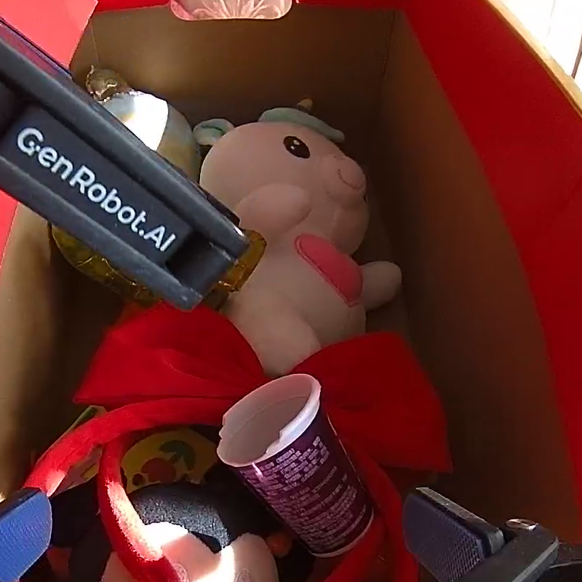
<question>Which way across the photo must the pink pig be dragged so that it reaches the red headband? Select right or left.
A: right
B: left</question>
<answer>B</answer>
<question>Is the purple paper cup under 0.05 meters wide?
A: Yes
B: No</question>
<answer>A</answer>
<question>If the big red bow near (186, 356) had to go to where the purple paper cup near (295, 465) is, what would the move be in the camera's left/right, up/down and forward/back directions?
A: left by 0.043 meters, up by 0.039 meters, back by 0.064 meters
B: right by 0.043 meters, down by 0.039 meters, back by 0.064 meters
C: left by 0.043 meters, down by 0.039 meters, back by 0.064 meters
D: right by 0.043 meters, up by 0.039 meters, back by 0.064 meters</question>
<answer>B</answer>
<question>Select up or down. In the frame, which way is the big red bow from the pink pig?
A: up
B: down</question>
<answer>B</answer>
